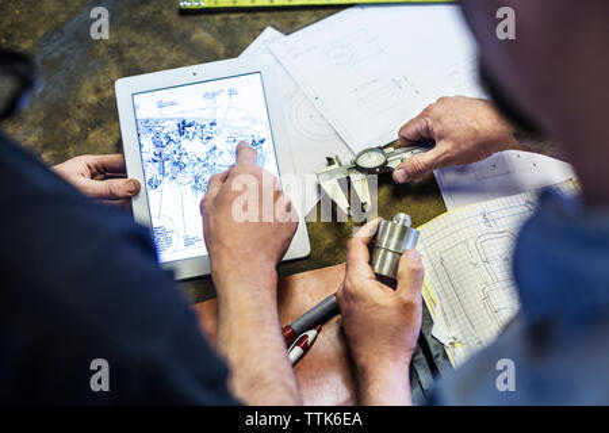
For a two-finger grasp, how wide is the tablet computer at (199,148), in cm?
Around 19.8 cm.
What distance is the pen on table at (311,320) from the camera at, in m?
Around 0.694 m.
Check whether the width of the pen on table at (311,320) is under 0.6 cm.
No.
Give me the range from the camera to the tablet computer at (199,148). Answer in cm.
Around 73.8 cm.
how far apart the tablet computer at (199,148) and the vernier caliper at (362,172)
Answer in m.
Around 0.182 m.
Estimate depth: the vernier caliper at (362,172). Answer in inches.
Around 29.4 in.
